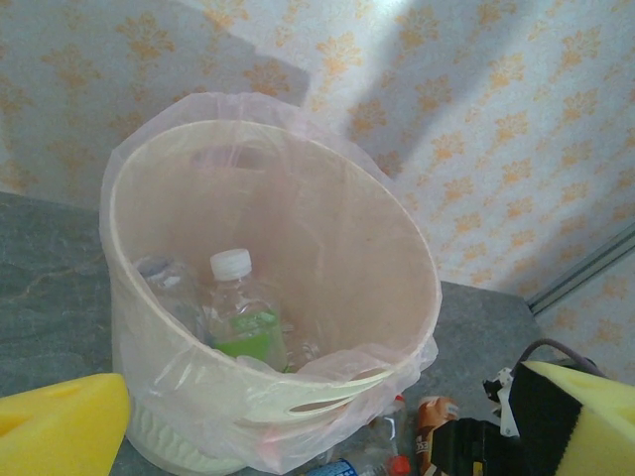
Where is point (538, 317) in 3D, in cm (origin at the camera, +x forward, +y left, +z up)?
(93.2, -54.3, -19.0)

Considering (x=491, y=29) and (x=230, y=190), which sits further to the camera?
(x=491, y=29)

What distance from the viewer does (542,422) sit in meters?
0.081

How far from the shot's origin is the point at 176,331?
0.670 feet

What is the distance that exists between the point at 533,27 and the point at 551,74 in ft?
0.263

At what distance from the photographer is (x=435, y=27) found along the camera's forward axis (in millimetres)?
457

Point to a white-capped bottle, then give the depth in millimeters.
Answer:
[244,317], 319 millimeters

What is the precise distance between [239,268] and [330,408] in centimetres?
12.9

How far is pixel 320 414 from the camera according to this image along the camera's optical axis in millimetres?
272

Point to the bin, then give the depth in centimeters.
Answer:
(299, 247), 46.6 centimeters

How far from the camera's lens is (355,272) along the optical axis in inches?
16.87

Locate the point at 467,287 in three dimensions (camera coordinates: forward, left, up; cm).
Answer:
(86.0, -34.3, -10.7)

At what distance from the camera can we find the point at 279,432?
266mm

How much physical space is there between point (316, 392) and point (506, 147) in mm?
531

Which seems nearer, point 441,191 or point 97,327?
point 97,327

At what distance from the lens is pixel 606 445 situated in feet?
0.207

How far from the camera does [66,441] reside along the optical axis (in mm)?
74

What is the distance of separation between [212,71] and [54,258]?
32.6 centimetres

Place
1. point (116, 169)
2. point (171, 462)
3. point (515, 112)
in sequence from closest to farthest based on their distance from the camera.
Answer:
point (116, 169)
point (171, 462)
point (515, 112)
